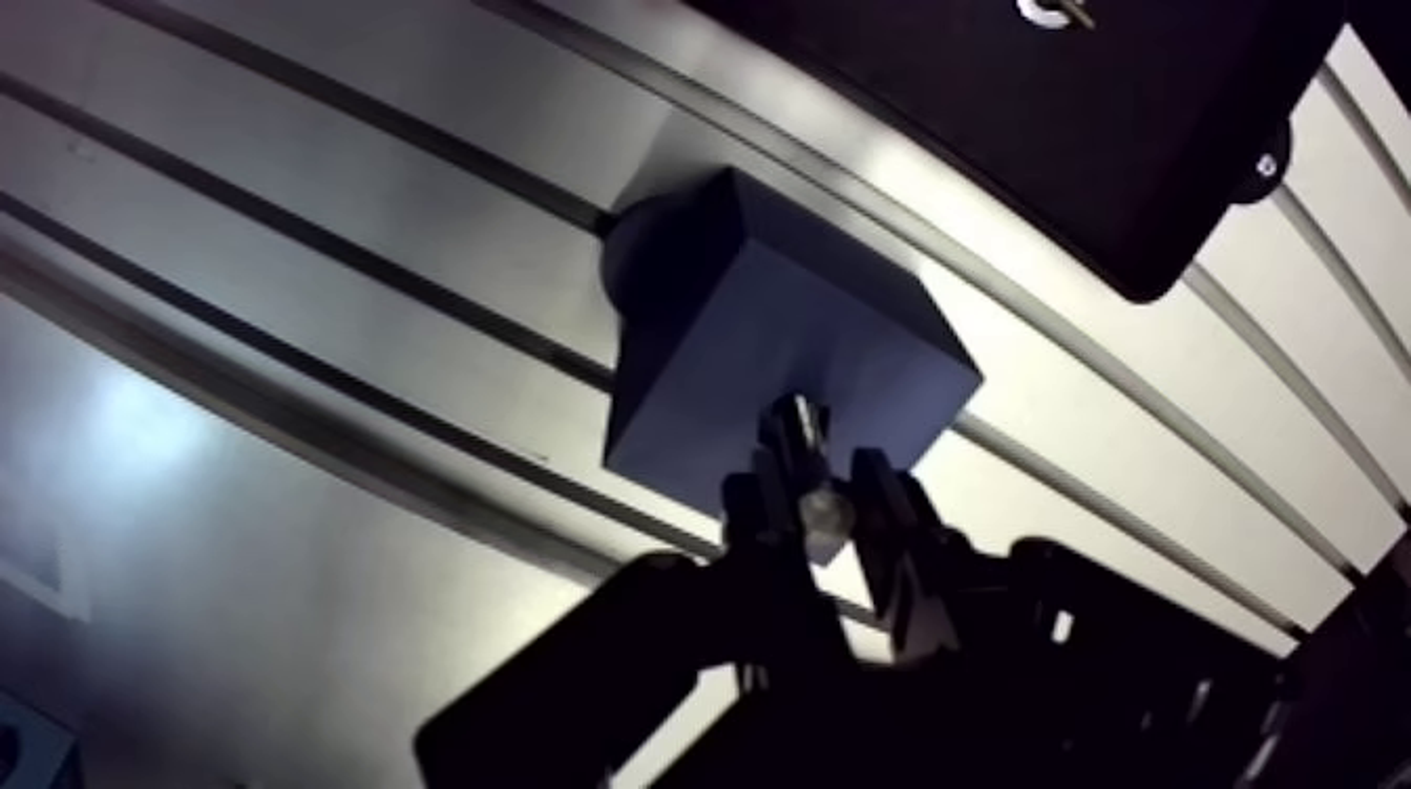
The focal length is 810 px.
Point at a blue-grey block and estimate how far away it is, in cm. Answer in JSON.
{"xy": [771, 311], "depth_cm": 19.0}
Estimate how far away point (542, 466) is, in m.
0.299
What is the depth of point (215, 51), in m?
0.218
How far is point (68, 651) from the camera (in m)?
0.361
